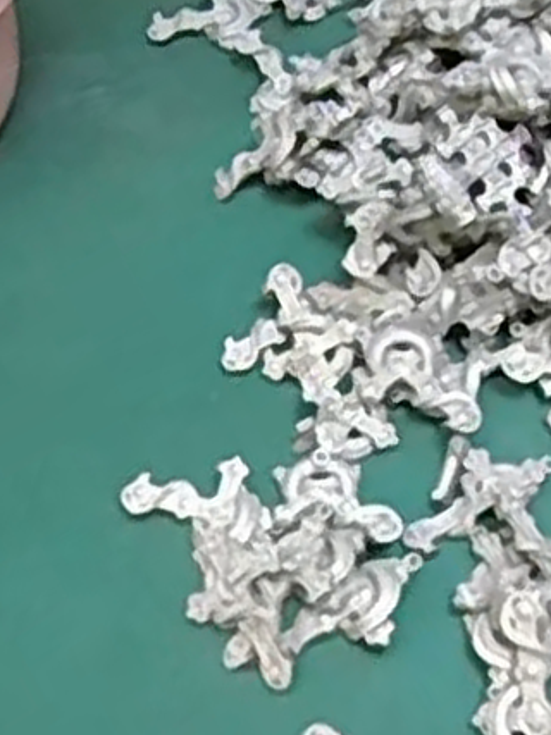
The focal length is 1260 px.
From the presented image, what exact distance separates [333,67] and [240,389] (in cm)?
15.1

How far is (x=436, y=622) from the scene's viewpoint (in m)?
0.380

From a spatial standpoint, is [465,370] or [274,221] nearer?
[465,370]

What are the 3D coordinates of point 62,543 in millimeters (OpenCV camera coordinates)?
(-64, 52, 404)

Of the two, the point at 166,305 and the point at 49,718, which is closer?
the point at 49,718

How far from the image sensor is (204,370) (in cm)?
44.2

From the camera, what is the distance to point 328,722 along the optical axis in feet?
1.206

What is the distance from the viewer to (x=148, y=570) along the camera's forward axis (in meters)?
0.401

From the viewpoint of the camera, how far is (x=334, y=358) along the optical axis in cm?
43.4

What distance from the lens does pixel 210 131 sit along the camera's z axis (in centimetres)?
50.8

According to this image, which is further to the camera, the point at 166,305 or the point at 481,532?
the point at 166,305

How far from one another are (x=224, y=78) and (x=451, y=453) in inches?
8.10

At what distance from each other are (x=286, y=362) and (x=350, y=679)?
0.360 feet

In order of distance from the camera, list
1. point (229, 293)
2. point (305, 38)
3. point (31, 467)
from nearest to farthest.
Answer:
point (31, 467), point (229, 293), point (305, 38)

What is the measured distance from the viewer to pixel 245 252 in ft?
1.550

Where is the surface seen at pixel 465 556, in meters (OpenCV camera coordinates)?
(0.058, 0.057, 0.391)

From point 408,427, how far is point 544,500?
0.167 feet

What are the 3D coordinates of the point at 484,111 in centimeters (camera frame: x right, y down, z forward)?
(7.0, -8.6, 41.6)

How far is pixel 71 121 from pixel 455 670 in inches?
10.61

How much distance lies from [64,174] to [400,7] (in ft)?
0.482

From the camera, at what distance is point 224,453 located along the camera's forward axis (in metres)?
0.424

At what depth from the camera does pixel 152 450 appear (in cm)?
42.5

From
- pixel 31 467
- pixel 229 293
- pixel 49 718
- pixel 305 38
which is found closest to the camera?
pixel 49 718
